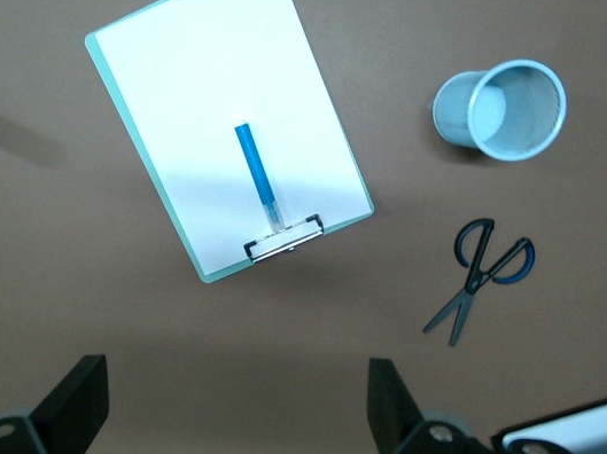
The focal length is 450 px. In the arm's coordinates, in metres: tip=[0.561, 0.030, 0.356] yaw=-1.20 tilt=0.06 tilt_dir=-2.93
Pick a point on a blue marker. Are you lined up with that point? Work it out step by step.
Blue marker: at (256, 173)
Where the gripper would land: (261, 207)
Offset right in the picture: about -0.005 m
Offset up in the picture: about 0.040 m
Picture right, in the arm's axes = (cos(yaw), sin(yaw)) = (cos(-1.20), sin(-1.20)) = (0.362, -0.932)
Picture up, in the arm's axes = (-sin(yaw), cos(yaw)) = (0.932, 0.362)
Move = offset right * picture right + offset up * picture up = -0.005 * (0.362, -0.932) + 0.040 * (0.932, 0.362) = (0.035, 0.019) m
New position = tip + move = (0.561, 0.030) + (0.035, 0.019) = (0.596, 0.049) m
Length of the move = sqrt(0.035^2 + 0.019^2) = 0.040 m
Lined up (within 0.02 m)? 0.040 >= 0.02, so no
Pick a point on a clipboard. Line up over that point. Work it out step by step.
Clipboard: at (189, 57)
Where the gripper would land: (261, 207)
Offset right in the picture: about -0.075 m
Offset up in the picture: about 0.166 m
Picture right, in the arm's axes = (cos(yaw), sin(yaw)) = (cos(-1.20), sin(-1.20)) = (0.362, -0.932)
Picture up, in the arm's axes = (-sin(yaw), cos(yaw)) = (0.932, 0.362)
Move = offset right * picture right + offset up * picture up = -0.075 * (0.362, -0.932) + 0.166 * (0.932, 0.362) = (0.128, 0.130) m
New position = tip + move = (0.561, 0.030) + (0.128, 0.130) = (0.689, 0.160) m
Length of the move = sqrt(0.128^2 + 0.130^2) = 0.182 m
Lined up before moving (within 0.02 m)? 0.182 >= 0.02, so no
